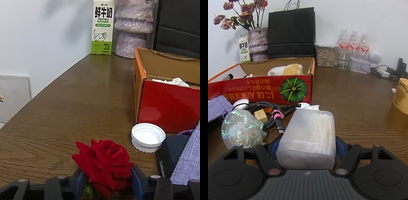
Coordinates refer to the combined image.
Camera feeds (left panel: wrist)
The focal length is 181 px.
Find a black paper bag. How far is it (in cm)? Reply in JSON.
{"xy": [193, 19], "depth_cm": 46.3}
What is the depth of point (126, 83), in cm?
38.5
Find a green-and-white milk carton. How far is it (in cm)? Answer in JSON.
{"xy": [103, 24], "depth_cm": 54.5}
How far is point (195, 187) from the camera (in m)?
0.09
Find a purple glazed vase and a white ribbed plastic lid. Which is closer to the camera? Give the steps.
Purple glazed vase: at (134, 24), depth ≈ 50.2 cm
White ribbed plastic lid: at (148, 138), depth ≈ 20.4 cm
Depths: 20.4 < 50.2
Answer: white ribbed plastic lid
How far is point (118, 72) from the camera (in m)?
0.44
